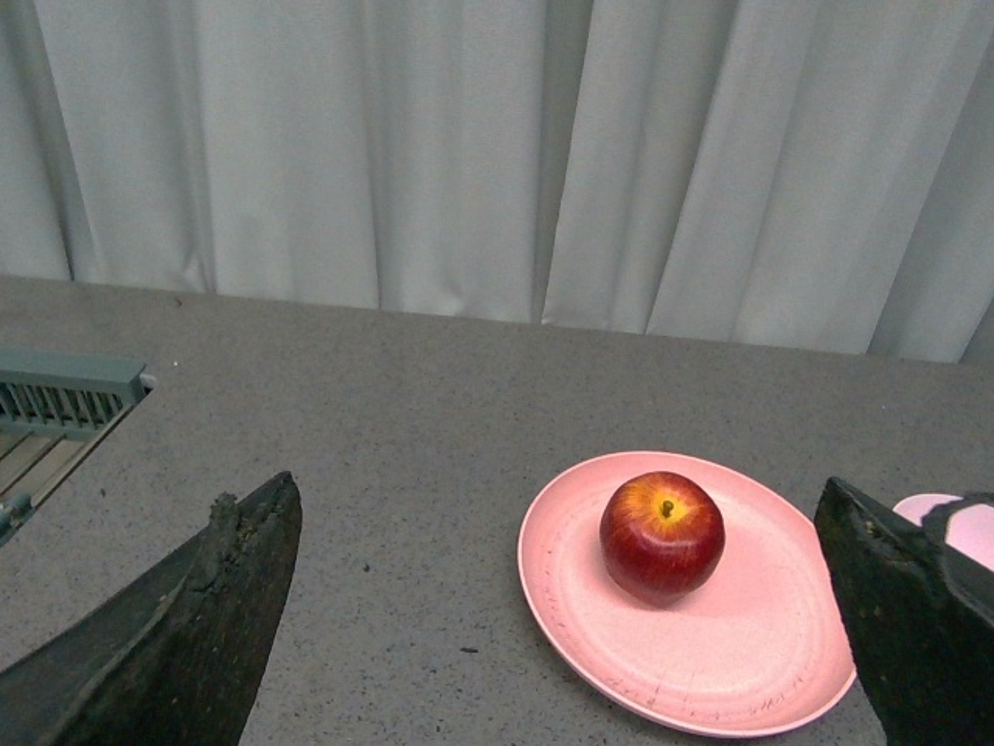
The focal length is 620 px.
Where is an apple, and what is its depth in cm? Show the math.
Pixel: (660, 536)
Edges: (622, 588), (698, 486)
Size in pixels = √((698 − 622)² + (588 − 486)²) = 127 px
Real size ≈ 8.3 cm
Depth = focal length × real size ÷ size in pixels = 620 × 8.3 ÷ 127 = 40.5 cm
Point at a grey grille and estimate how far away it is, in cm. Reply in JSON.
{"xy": [61, 395], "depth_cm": 63.2}
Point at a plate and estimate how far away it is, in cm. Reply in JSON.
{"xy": [744, 637], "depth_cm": 40.1}
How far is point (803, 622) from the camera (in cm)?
41.2
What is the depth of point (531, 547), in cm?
43.6
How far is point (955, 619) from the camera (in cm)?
7.2
